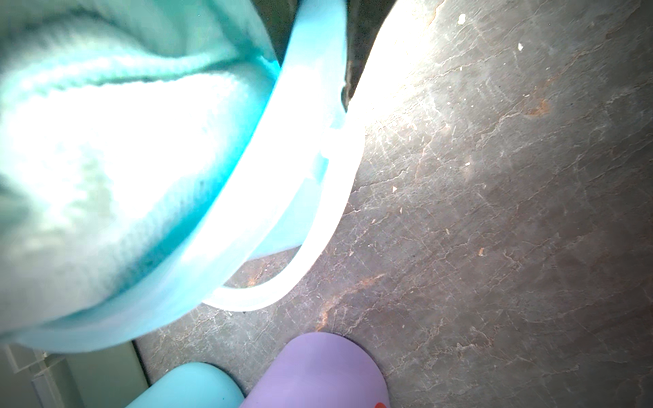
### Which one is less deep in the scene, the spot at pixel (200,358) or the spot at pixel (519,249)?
The spot at pixel (519,249)

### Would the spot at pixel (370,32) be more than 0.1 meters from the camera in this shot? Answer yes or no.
No

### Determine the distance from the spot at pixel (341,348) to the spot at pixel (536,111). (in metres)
0.313 meters

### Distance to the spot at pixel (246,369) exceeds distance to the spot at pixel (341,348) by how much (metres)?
0.075 meters

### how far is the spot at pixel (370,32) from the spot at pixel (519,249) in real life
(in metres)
0.270 meters

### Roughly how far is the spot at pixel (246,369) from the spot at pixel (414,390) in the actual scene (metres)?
0.244 meters

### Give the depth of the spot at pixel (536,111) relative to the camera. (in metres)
0.219 meters

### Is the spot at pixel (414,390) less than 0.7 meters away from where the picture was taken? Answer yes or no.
Yes

